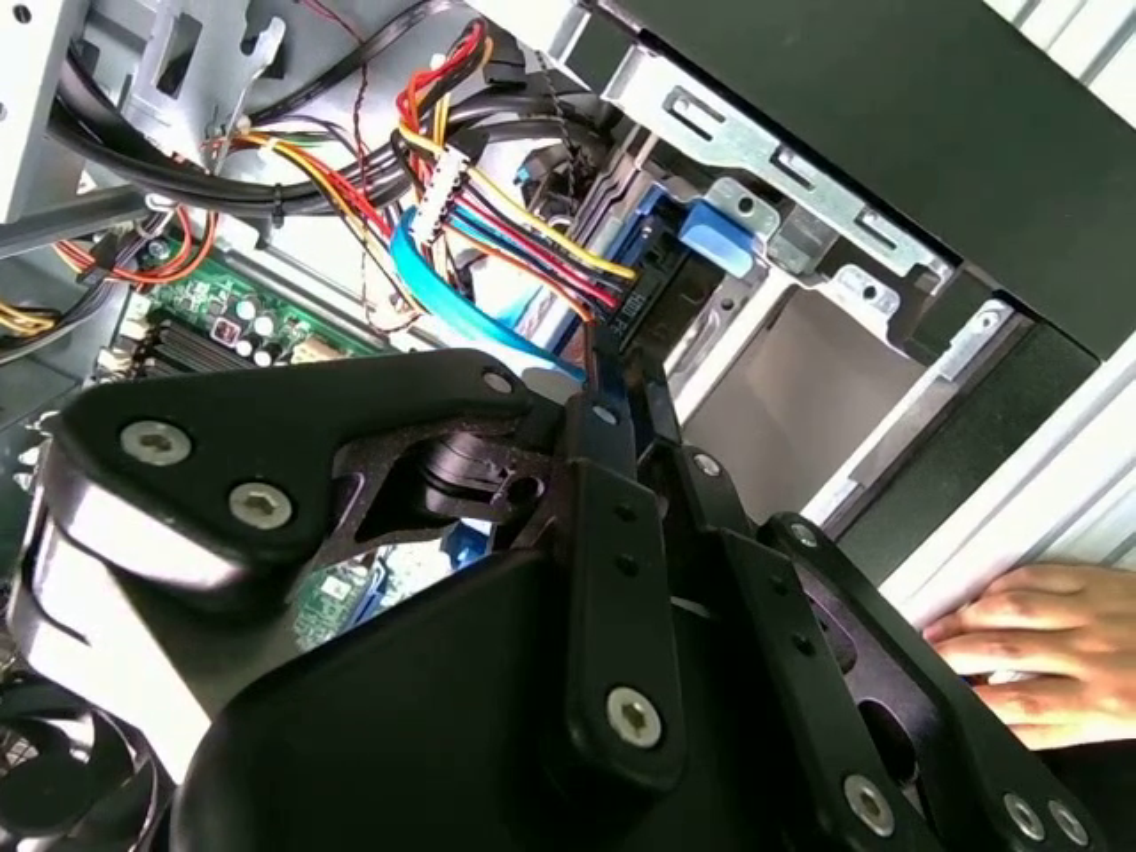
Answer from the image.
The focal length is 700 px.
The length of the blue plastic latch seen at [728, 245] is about 1.7 cm.
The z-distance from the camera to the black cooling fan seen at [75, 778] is 31.4 cm.
